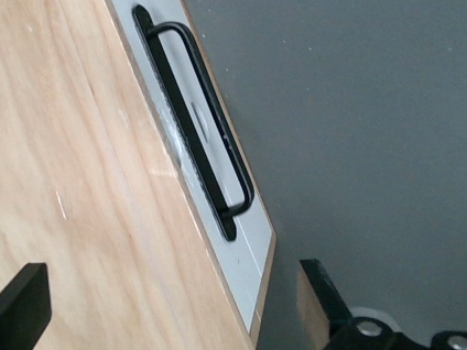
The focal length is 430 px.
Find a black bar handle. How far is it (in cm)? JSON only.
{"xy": [224, 211], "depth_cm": 34.7}
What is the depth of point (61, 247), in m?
0.336
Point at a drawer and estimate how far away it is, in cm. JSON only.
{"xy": [11, 104], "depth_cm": 31.9}
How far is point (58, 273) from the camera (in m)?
0.343
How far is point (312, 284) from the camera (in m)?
0.132
